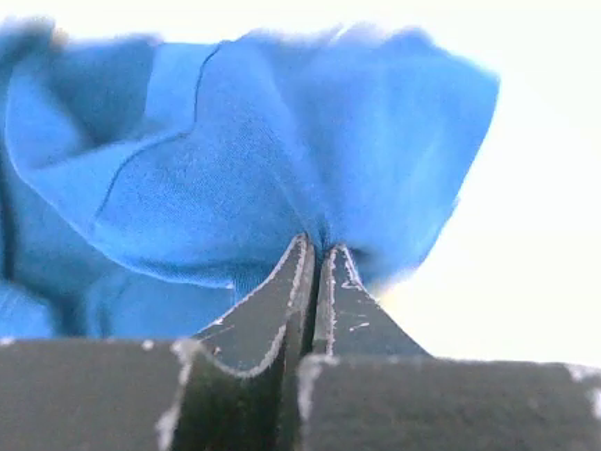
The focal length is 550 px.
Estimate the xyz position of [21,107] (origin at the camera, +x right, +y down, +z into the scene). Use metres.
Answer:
(-0.151, -0.065, 0.302)

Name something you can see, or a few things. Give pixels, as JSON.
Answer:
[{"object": "t-shirt", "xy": [250, 156]}]

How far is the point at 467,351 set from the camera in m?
0.384

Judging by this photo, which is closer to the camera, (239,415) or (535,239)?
(239,415)

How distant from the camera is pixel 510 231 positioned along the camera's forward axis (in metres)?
0.389

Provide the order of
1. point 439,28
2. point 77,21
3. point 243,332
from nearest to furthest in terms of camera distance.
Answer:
point 243,332 < point 77,21 < point 439,28

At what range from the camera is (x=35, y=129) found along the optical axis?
0.294 meters

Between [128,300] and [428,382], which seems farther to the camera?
[128,300]

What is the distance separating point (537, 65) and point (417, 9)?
103 millimetres

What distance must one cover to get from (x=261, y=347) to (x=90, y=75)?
28.3cm

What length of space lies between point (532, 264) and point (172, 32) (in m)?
0.299

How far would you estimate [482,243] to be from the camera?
0.385 meters

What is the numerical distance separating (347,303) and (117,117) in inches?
9.81

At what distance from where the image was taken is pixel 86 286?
1.051ft

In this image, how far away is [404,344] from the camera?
8.2 cm

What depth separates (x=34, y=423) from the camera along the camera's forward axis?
3.3 cm

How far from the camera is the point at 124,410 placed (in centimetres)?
3.3

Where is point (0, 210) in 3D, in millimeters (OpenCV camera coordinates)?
(-170, -9, 321)
